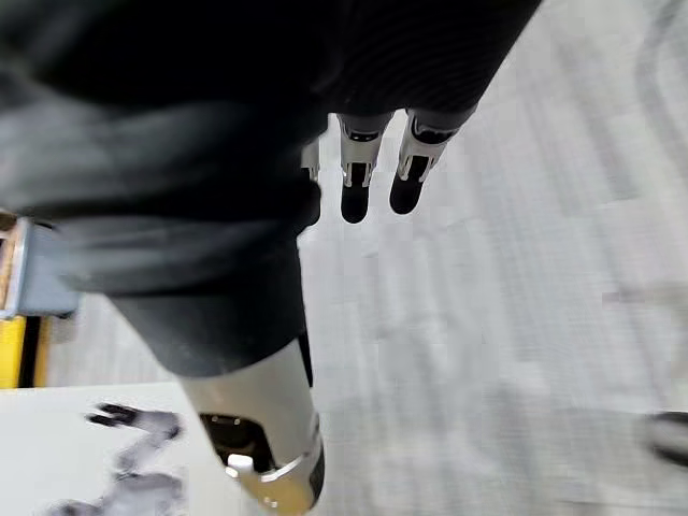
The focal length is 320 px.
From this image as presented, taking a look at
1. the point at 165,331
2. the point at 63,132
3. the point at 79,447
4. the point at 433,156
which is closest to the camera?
the point at 63,132

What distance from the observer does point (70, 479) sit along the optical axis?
584 millimetres

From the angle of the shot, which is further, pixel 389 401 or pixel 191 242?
pixel 389 401

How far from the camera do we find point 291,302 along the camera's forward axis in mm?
71

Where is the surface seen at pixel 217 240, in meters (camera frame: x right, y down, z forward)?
(-0.020, -0.005, 0.055)

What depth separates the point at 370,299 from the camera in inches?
27.72

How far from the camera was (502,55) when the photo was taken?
7.6 cm

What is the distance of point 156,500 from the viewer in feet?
2.239

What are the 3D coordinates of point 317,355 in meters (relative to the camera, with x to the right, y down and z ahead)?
(-0.039, 0.202, 0.769)

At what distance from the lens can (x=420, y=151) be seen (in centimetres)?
13.8

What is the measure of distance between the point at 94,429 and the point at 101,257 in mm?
785

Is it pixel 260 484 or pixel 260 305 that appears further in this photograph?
pixel 260 484

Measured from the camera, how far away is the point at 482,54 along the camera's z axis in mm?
71

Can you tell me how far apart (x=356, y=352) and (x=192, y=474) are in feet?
1.587

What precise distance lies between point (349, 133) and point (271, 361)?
10.5cm

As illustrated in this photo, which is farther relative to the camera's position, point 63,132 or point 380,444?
point 380,444

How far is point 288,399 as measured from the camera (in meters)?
0.082

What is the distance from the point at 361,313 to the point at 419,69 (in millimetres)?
658

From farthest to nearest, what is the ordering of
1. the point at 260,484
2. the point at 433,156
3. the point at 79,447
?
the point at 79,447 → the point at 433,156 → the point at 260,484

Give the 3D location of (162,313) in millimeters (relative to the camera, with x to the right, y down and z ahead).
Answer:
(-32, 8, 61)

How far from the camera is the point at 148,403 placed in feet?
2.363

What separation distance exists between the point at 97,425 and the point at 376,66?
0.821m

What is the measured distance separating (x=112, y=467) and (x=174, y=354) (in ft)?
2.614
